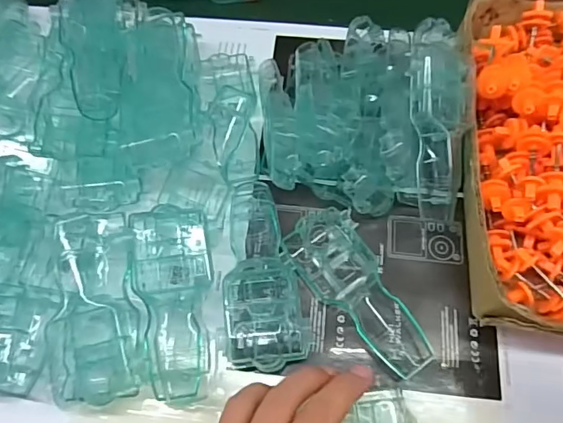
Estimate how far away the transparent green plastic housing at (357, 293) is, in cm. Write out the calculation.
Edge pixels: (304, 214), (410, 377)
Real span: about 13.8 cm
Span in pixels = sqrt((410 - 304)^2 + (377 - 214)^2) = 194 px
Focal length: about 460 px
Distance from the camera = focal length * real span / span in pixels = 460 * 13.8 / 194 = 32.7 cm
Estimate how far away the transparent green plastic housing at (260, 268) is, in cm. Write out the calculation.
Edge pixels: (254, 181), (270, 373)
Real span: about 13.5 cm
Span in pixels = sqrt((270 - 254)^2 + (373 - 181)^2) = 193 px
Distance from the camera = focal length * real span / span in pixels = 460 * 13.5 / 193 = 32.2 cm
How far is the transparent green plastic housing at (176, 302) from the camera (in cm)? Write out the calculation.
Edge pixels: (168, 204), (177, 400)
Real span: about 13.1 cm
Span in pixels = sqrt((177 - 168)^2 + (400 - 204)^2) = 196 px
Distance from the camera = focal length * real span / span in pixels = 460 * 13.1 / 196 = 30.7 cm
